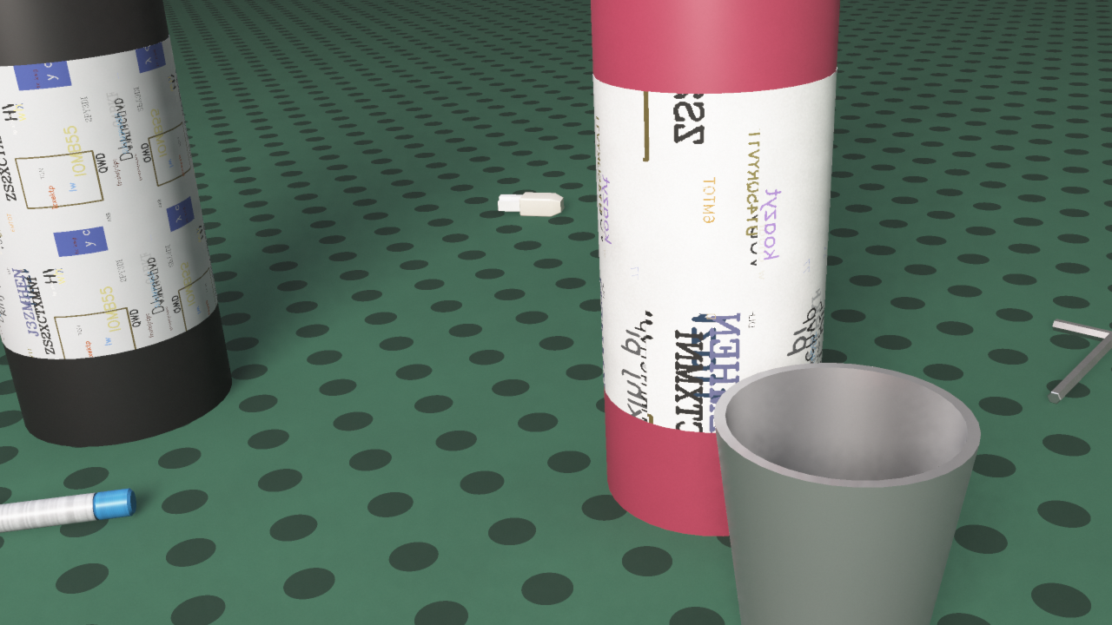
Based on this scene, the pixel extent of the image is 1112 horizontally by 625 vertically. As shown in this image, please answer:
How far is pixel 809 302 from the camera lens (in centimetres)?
34.7

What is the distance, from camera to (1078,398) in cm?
44.4

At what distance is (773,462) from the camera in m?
0.309

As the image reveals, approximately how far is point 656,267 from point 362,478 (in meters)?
0.151

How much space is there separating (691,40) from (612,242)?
2.85 inches

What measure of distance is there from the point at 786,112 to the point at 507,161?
533 millimetres

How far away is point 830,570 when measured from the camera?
0.261 meters

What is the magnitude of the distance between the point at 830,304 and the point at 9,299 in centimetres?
37.3

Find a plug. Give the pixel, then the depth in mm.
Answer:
[532, 204], 699 mm

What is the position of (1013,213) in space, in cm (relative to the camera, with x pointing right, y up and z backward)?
(27.9, 6.0, -66.2)

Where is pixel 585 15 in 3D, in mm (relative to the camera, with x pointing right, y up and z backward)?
(42, 429, -1567)

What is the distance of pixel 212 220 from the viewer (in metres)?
0.730

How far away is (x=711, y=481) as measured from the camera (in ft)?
1.179

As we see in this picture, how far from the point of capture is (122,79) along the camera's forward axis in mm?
406

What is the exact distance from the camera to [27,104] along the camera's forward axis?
39.2 cm

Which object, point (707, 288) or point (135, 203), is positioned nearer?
point (707, 288)

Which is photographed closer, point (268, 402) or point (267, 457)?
point (267, 457)

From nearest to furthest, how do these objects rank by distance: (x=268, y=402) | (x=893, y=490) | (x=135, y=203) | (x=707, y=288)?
(x=893, y=490) → (x=707, y=288) → (x=135, y=203) → (x=268, y=402)
